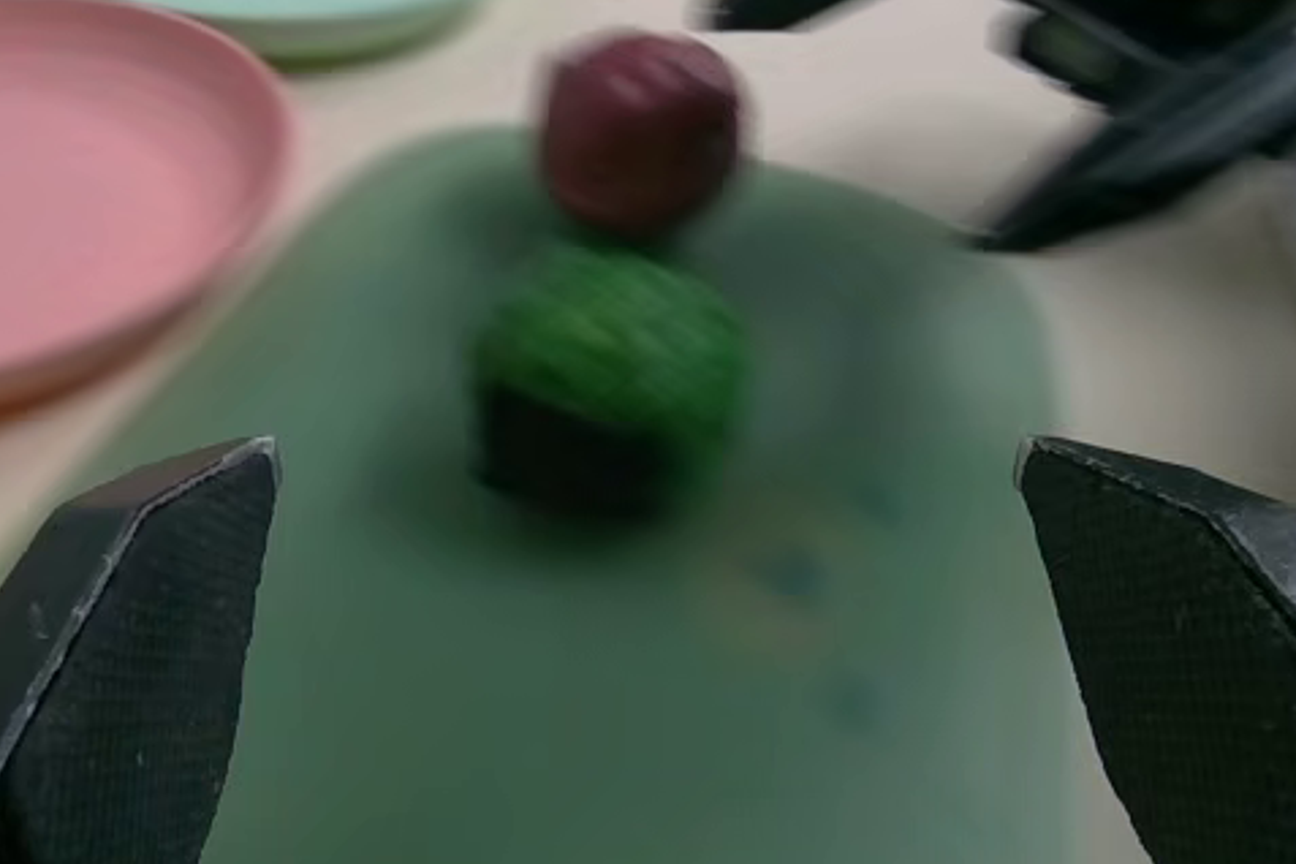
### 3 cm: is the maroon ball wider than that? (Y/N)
Y

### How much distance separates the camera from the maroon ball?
27.2 cm

